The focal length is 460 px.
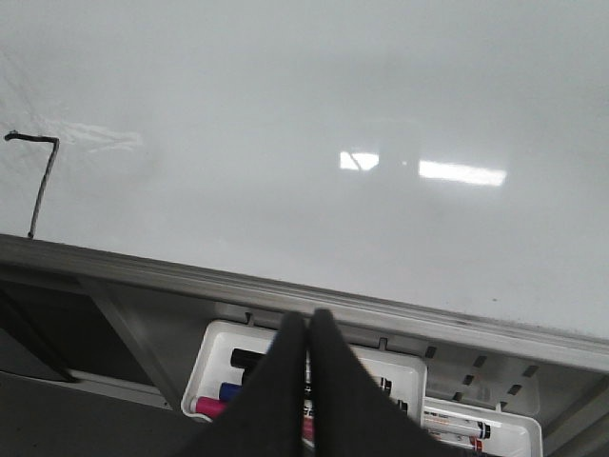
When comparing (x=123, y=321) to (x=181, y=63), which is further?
(x=123, y=321)

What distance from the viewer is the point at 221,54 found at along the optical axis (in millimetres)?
269

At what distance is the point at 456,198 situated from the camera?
26.1 centimetres

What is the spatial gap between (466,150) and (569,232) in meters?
0.070

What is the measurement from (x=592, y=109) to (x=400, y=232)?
11.6 cm

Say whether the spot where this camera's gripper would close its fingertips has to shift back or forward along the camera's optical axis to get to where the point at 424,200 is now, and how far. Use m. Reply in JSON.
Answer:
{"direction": "forward", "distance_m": 0.147}

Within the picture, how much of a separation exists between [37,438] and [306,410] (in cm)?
110.6

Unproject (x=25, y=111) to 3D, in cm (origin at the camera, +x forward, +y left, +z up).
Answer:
(30.1, 18.1, 6.8)

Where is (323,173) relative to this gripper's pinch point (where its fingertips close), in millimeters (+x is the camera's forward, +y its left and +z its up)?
(155, -8, 58)

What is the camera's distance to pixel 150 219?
299 millimetres

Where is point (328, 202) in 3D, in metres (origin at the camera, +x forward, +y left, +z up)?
(0.275, -0.012, 0.010)

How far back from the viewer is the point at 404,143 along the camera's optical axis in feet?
0.855

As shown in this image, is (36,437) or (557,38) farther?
(36,437)

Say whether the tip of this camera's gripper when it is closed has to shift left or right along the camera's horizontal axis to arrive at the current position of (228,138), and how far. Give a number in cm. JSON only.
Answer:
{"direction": "left", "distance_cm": 4.8}

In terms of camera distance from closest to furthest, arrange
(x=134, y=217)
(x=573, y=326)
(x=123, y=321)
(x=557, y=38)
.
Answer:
1. (x=557, y=38)
2. (x=573, y=326)
3. (x=134, y=217)
4. (x=123, y=321)

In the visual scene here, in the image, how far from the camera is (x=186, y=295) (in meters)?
0.300

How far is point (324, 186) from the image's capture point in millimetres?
274

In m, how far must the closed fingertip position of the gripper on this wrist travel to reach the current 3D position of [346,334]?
0.297

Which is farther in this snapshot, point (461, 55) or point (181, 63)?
point (181, 63)

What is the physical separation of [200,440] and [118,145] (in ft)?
0.863

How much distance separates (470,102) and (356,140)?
0.208 ft

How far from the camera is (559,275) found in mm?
259

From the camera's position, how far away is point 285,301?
289mm

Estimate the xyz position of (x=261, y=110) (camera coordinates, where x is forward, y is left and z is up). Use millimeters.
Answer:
(271, 27, 63)

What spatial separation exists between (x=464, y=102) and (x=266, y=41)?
0.114 metres

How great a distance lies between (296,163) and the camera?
27.4cm

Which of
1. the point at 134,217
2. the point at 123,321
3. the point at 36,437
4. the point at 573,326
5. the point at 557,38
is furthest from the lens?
the point at 36,437
